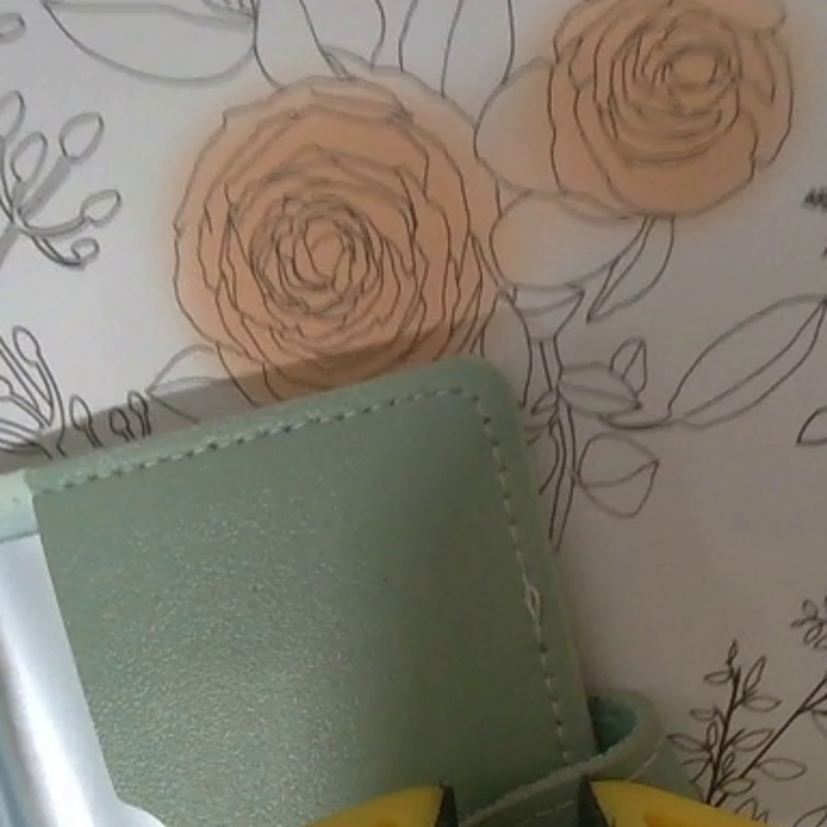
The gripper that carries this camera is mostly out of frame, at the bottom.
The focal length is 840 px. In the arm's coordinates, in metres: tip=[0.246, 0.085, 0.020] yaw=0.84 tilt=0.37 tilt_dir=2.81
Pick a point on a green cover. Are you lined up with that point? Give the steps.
Green cover: at (291, 612)
Where the gripper would land: (523, 815)
Error right in the image ≈ -0.027 m
Error up in the image ≈ 0.023 m
Image right, in the arm's axes = (cos(yaw), sin(yaw)) = (cos(0.84), sin(0.84)) = (0.667, 0.745)
Image up, in the arm's axes = (-sin(yaw), cos(yaw)) = (-0.745, 0.667)
Move = error right × image right + error up × image up = -0.027 × (0.667, 0.745) + 0.023 × (-0.745, 0.667) = (-0.035, -0.005) m
Goal = tip + move = (0.246, 0.085) + (-0.035, -0.005) = (0.211, 0.080) m
Distance to move = √((-0.035)² + (-0.005)²) = 0.035 m
Lined up (within 0.02 m)? 0.035 ≥ 0.02, so no
